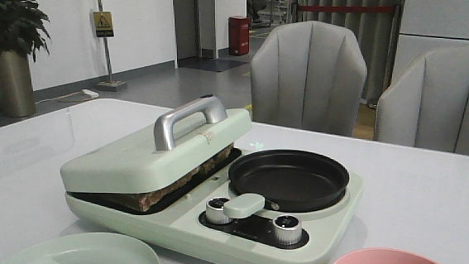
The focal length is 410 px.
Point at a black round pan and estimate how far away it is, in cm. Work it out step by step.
Pixel: (296, 181)
Opposite edges: (231, 180), (348, 180)
Size in pixels = 348 − 231 = 117 px
Actual size ≈ 15.6 cm
Depth = focal length × actual size / size in pixels = 410 × 15.6 / 117 = 54.7 cm
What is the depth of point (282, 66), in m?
1.78
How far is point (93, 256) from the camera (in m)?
0.50
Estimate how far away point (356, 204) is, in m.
0.55
